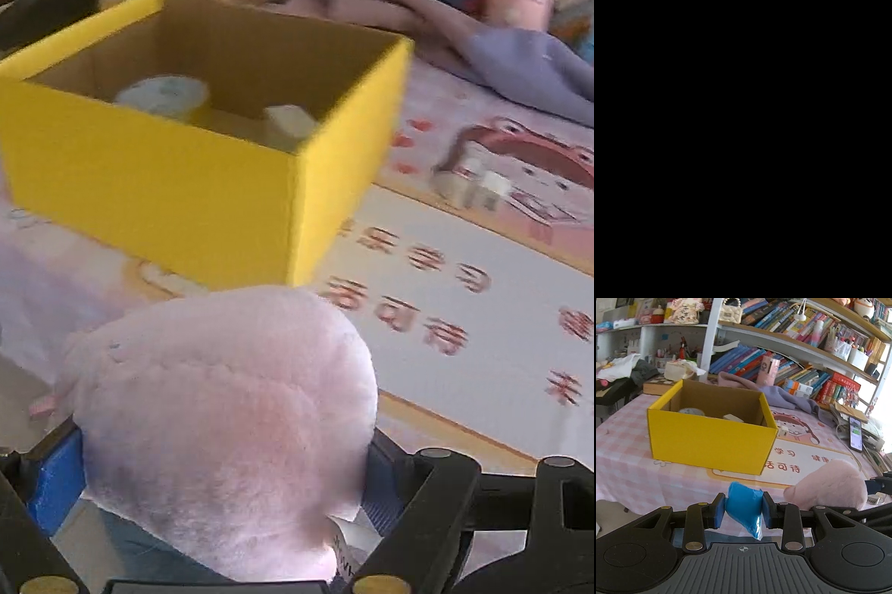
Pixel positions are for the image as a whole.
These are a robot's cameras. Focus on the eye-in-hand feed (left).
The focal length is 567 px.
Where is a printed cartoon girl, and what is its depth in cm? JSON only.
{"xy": [537, 181], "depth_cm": 45.7}
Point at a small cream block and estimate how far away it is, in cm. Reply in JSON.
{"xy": [288, 119], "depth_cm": 43.2}
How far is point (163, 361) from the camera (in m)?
0.118
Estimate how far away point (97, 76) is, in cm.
44.3
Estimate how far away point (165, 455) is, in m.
0.111
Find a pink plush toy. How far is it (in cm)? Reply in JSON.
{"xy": [225, 401], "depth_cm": 11.1}
